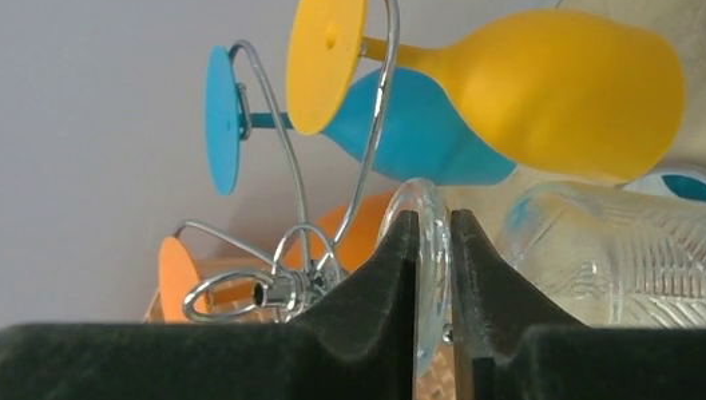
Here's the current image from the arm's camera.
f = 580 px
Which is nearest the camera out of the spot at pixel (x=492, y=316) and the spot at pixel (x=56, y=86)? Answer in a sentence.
Comparing how far the spot at pixel (x=492, y=316) and the spot at pixel (x=56, y=86) are from the camera, the nearer is the spot at pixel (x=492, y=316).
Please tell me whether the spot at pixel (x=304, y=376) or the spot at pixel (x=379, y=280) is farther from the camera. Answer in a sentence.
Comparing the spot at pixel (x=304, y=376) with the spot at pixel (x=379, y=280), the object at greater depth is the spot at pixel (x=379, y=280).
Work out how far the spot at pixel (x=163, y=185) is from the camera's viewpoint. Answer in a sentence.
The z-distance from the camera to the spot at pixel (x=163, y=185) is 544 mm.
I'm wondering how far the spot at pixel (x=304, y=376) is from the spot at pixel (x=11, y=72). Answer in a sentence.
A string stretched from the spot at pixel (x=11, y=72) to the spot at pixel (x=304, y=376) would measure 457 mm.
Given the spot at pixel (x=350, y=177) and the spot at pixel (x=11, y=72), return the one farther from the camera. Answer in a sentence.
When the spot at pixel (x=350, y=177) and the spot at pixel (x=11, y=72) are compared by camera distance, the farther is the spot at pixel (x=350, y=177).
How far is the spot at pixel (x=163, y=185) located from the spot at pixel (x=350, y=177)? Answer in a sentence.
Measured in 3D, the distance from the spot at pixel (x=163, y=185) to the spot at pixel (x=350, y=177) is 190 mm.
